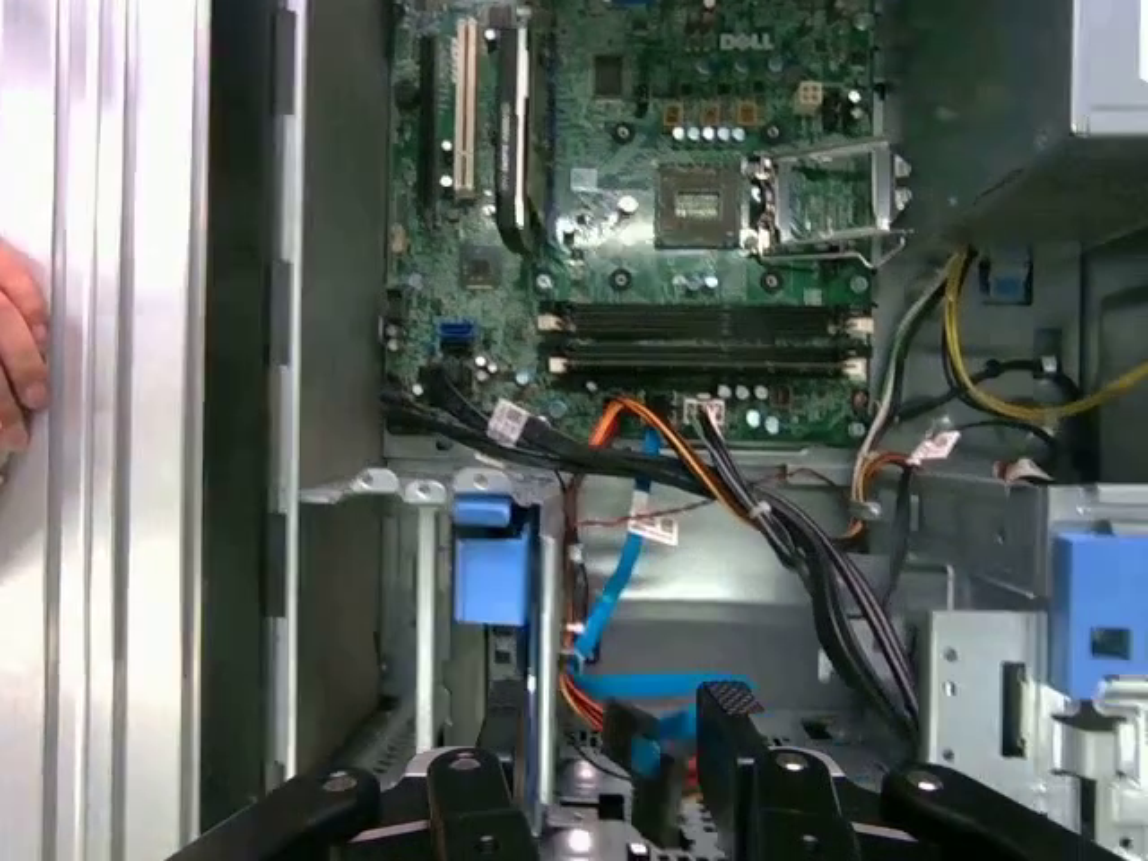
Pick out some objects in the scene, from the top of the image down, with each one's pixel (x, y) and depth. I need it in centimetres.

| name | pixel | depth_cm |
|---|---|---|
| green motherboard | [664, 203] | 35.9 |
| metal CPU socket | [696, 207] | 35.8 |
| yellow cable | [958, 264] | 33.7 |
| blue plastic latch | [1005, 275] | 35.8 |
| black cable bundle | [994, 368] | 35.7 |
| black cable bundle | [447, 413] | 31.4 |
| blue plastic latch | [494, 539] | 22.3 |
| black cable bundle | [899, 551] | 28.6 |
| black cable bundle | [820, 564] | 28.0 |
| blue plastic latch | [1098, 614] | 20.0 |

